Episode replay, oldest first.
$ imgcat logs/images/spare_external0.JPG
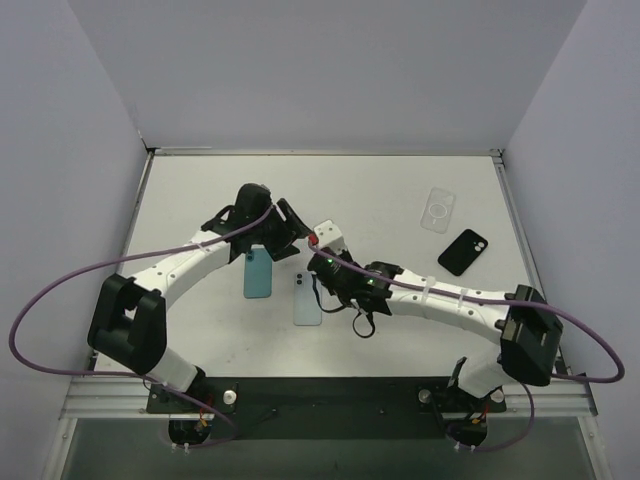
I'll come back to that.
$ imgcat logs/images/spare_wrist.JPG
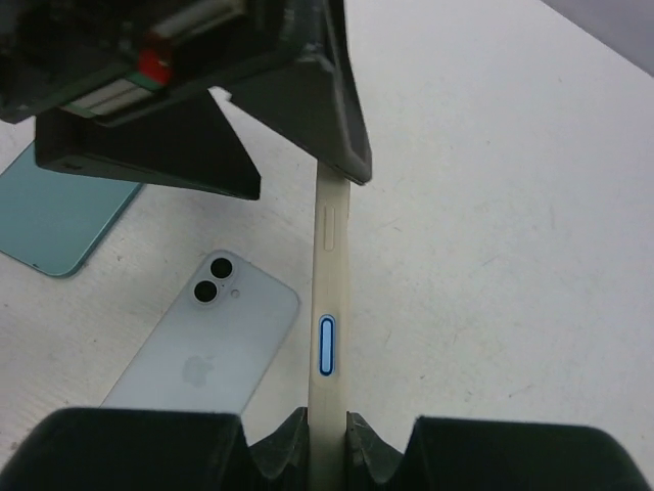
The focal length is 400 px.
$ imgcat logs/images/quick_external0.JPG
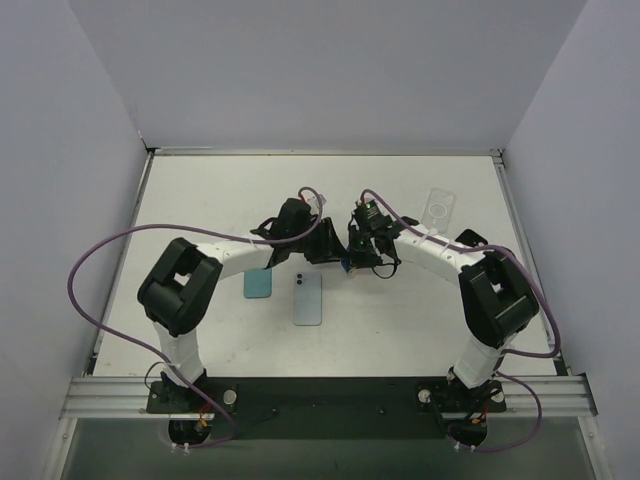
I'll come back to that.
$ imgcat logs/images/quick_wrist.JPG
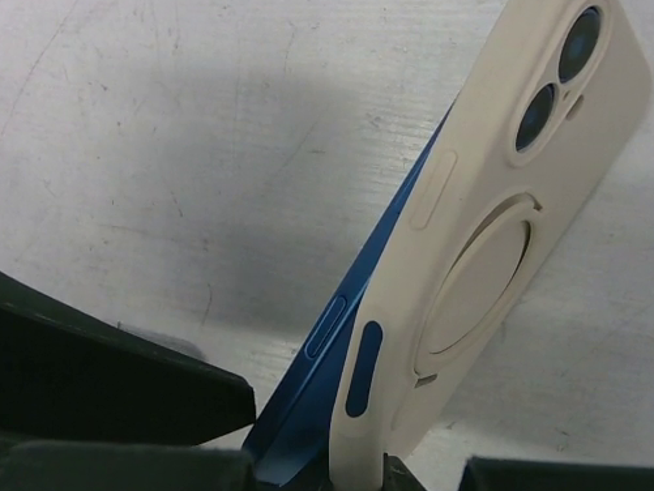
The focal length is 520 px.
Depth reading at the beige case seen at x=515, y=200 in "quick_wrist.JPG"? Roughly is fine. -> 114 mm
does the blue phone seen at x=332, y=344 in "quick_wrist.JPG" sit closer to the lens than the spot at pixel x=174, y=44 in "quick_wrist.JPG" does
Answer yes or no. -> Yes
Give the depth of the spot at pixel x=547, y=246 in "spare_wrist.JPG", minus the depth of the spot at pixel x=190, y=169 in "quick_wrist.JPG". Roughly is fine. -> 111 mm
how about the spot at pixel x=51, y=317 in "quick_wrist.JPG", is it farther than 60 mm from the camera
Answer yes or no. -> Yes
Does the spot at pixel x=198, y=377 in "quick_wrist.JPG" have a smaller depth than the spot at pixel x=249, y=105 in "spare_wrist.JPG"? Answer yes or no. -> No
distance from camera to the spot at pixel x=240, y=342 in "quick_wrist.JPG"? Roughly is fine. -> 212 mm
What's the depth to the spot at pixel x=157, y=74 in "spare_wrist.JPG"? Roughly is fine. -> 79 mm
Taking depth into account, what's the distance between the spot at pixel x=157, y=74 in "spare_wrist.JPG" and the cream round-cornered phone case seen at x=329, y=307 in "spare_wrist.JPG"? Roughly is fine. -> 78 mm
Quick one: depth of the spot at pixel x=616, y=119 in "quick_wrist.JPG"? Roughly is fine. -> 129 mm
